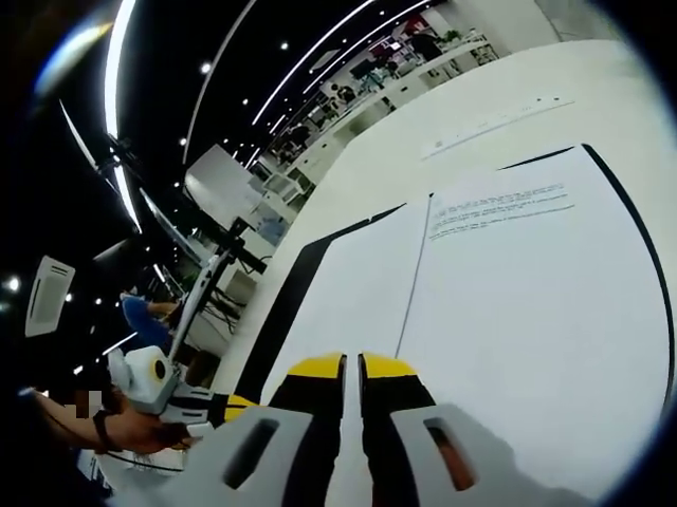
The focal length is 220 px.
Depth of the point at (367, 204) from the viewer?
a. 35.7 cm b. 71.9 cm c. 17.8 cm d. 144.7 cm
a. 35.7 cm
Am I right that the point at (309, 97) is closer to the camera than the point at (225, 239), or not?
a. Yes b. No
b. No
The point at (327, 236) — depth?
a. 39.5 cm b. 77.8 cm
a. 39.5 cm
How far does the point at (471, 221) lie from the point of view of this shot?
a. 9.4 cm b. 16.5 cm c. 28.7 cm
b. 16.5 cm
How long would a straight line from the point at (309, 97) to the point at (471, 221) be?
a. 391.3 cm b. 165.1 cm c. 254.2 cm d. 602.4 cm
d. 602.4 cm
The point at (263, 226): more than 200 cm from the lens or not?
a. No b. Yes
b. Yes
